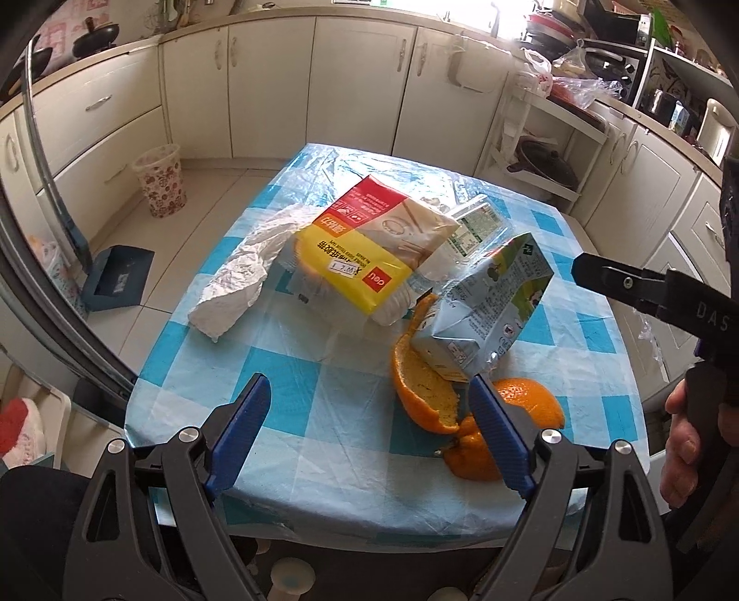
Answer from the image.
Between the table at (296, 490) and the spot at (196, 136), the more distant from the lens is the spot at (196, 136).
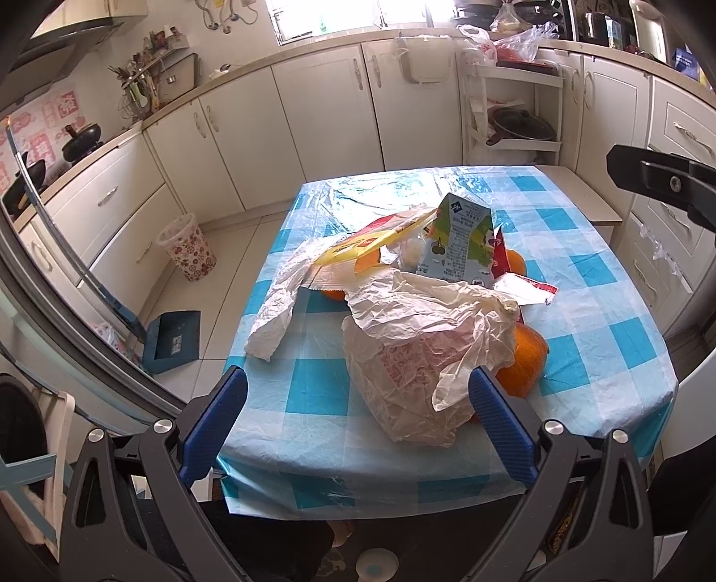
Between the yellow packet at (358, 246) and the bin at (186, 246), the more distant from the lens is the bin.
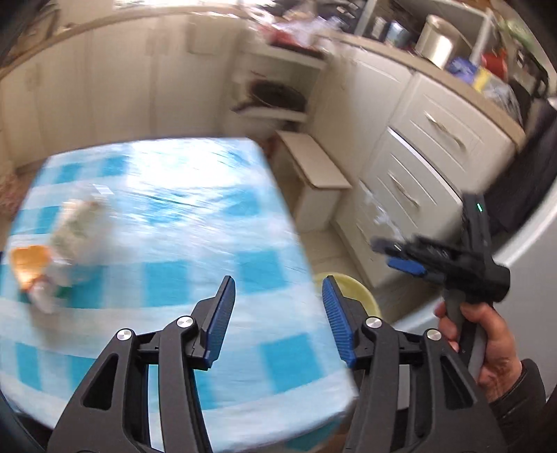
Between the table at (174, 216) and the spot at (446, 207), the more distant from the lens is the spot at (446, 207).
